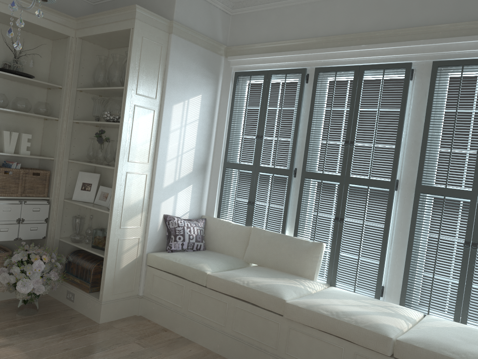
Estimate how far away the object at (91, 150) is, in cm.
432.5
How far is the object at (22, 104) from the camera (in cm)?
404.7
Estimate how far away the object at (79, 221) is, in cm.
434.1
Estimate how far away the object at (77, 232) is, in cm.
420.2
